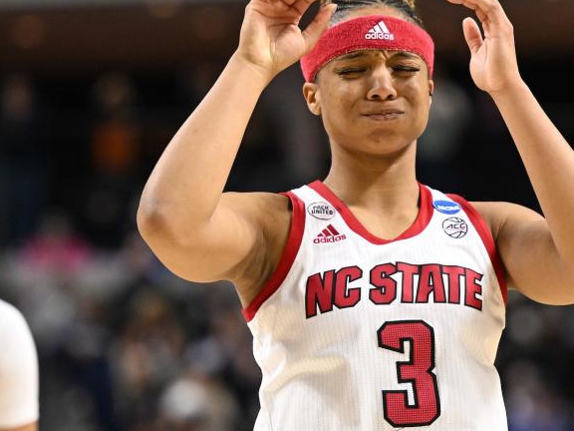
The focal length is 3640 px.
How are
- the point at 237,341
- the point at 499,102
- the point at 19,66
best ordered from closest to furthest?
the point at 499,102 < the point at 237,341 < the point at 19,66

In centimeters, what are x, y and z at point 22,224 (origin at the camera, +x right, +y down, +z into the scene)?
(-270, 10, 3712)

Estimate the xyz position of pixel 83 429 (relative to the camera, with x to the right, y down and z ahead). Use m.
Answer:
(-1.86, 1.95, 33.21)

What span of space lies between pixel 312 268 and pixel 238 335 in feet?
81.8

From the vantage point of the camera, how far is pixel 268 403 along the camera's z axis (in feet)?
28.4

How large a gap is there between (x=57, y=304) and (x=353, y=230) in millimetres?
26466

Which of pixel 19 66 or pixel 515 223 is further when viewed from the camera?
pixel 19 66

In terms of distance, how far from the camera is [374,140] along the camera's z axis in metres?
8.67

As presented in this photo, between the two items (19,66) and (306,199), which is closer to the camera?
(306,199)

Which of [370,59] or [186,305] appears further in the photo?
[186,305]

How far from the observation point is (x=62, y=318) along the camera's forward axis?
34.6 m

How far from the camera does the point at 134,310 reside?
3443cm

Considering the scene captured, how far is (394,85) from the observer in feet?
28.3

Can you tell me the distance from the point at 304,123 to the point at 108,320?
31.4 feet

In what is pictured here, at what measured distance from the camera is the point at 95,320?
34.6 meters

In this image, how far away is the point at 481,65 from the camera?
27.2 ft

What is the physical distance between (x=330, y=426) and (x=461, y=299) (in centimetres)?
47

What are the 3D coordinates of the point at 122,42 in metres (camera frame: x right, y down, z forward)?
(-2.25, -2.36, 49.63)

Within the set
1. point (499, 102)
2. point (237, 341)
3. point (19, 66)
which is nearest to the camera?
point (499, 102)

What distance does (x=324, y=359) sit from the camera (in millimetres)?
8412

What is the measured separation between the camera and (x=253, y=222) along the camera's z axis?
8487 mm

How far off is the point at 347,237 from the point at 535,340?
83.0 feet

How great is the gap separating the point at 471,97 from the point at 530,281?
111 ft
